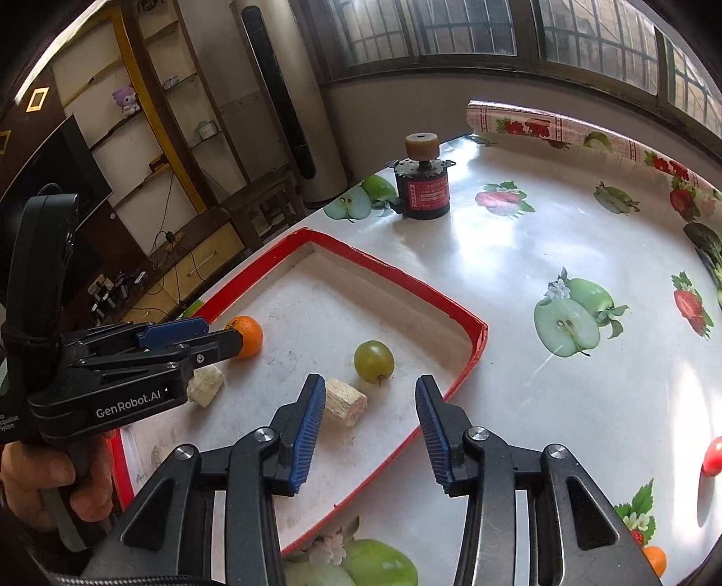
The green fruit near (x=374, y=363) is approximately 2.6 cm in width.
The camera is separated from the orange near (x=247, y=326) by 20.4 cm.
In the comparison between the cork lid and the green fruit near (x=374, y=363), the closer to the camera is the green fruit.
